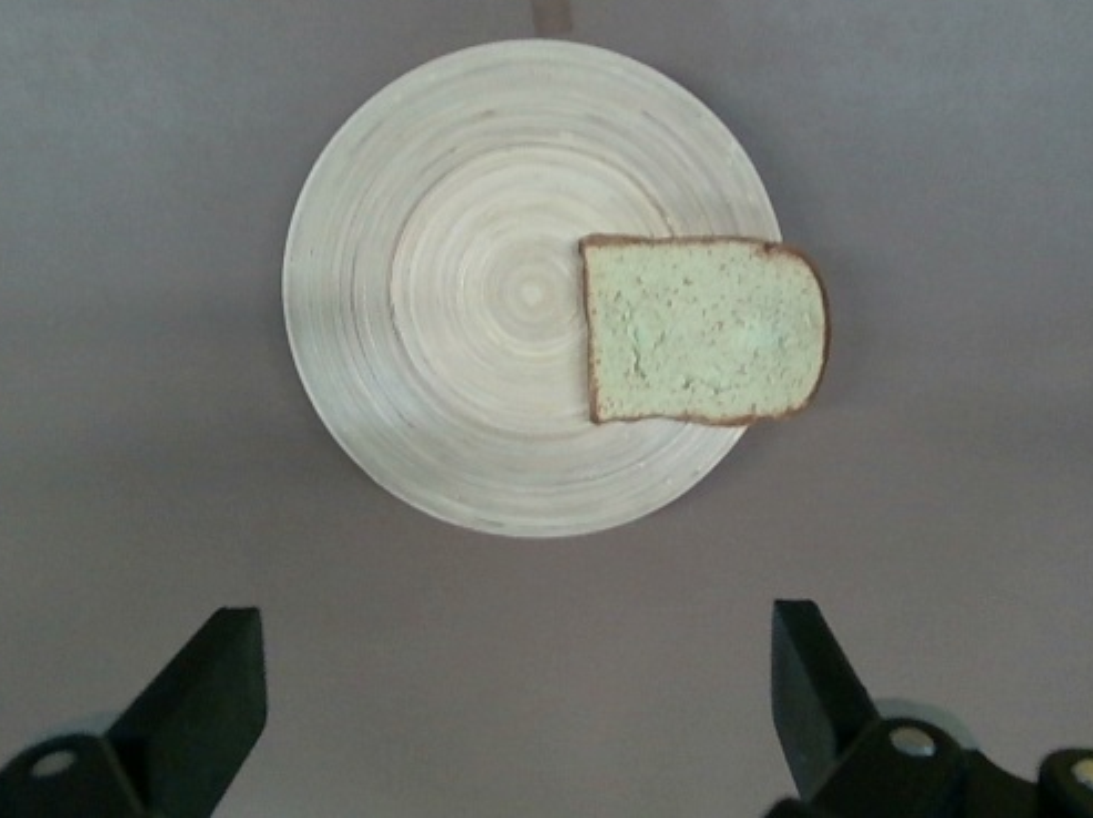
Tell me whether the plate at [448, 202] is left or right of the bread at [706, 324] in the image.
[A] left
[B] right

[A] left

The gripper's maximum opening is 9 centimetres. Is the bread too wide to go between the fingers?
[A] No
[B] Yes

[B] Yes

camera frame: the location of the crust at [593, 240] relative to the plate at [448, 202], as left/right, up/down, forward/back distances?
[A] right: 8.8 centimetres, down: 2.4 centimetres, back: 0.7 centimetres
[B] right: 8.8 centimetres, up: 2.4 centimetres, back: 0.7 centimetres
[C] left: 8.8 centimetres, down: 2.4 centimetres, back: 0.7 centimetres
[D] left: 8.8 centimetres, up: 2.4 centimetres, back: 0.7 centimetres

[A] right: 8.8 centimetres, down: 2.4 centimetres, back: 0.7 centimetres

